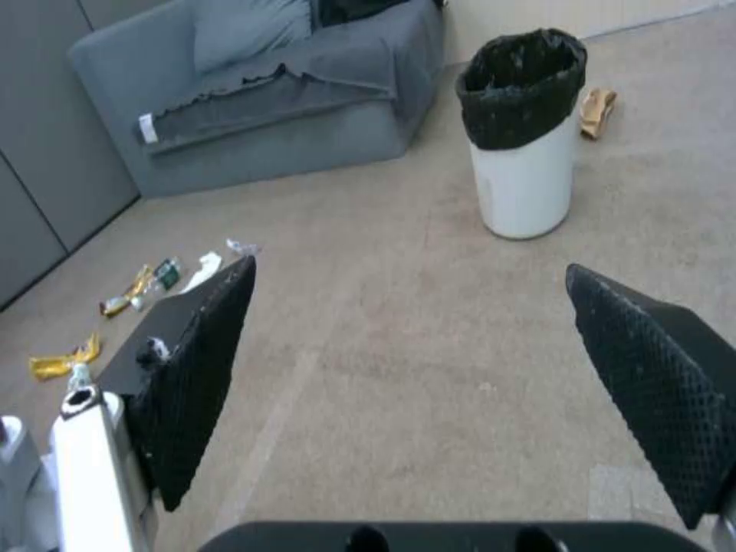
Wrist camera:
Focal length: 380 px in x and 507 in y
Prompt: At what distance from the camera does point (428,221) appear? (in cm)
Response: 100.5 cm

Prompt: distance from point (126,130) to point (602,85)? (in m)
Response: 1.968 m

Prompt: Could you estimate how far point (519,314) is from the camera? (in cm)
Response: 70.3 cm

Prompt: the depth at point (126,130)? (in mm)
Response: 1759 mm

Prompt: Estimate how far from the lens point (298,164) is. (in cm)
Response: 148.5 cm

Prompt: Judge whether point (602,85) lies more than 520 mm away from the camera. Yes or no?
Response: Yes

